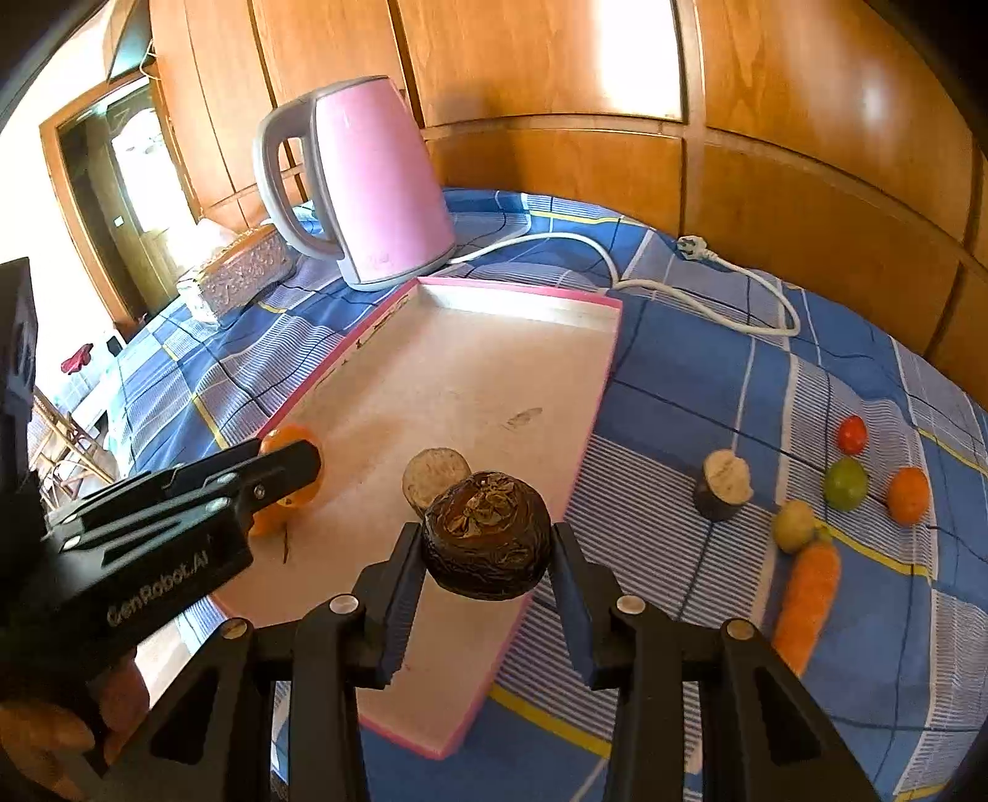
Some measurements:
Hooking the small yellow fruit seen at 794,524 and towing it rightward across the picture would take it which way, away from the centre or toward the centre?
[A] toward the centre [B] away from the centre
B
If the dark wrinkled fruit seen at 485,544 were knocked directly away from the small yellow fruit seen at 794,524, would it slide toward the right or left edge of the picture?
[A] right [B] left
B
